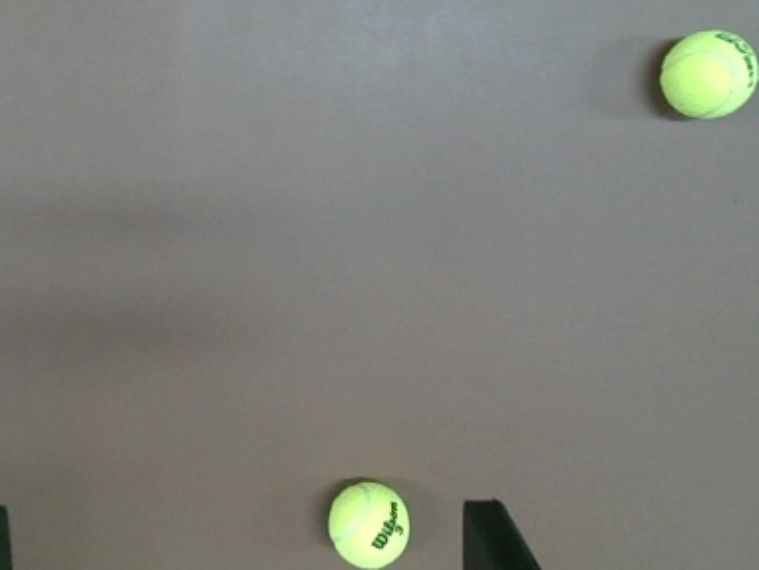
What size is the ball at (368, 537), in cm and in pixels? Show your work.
True size ≈ 7.0 cm
Endpoints: (368, 481), (368, 569)
Size in the image = 569 − 481 = 88 px
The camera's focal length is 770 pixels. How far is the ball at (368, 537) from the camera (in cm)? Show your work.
Depth = focal length × true size / size in the image = 770 × 7.0 / 88 = 61.2 cm
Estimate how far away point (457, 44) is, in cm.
61.3
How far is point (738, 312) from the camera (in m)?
0.659
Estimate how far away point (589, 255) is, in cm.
64.7
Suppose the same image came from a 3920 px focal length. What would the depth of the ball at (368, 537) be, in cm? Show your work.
Depth = focal length × true size / size in the image = 3920 × 7.0 / 88 = 311.8 cm
